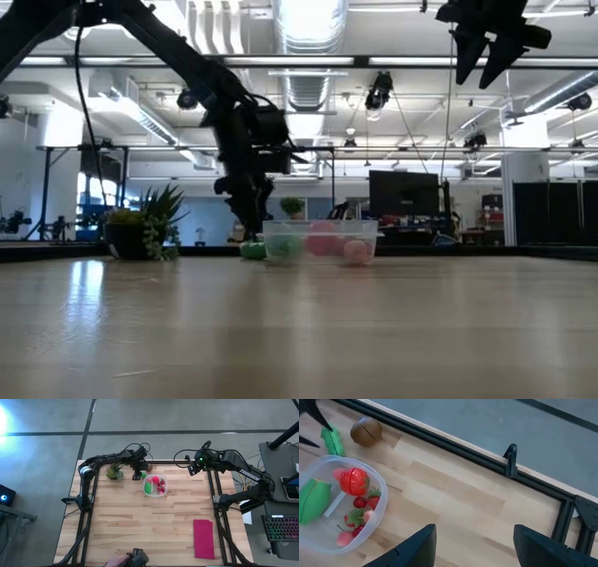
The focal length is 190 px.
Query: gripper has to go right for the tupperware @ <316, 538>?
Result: No.
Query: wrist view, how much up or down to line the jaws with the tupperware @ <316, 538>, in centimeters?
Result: Down 13.5cm.
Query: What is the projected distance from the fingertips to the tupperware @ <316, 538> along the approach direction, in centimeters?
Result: 20.9cm.
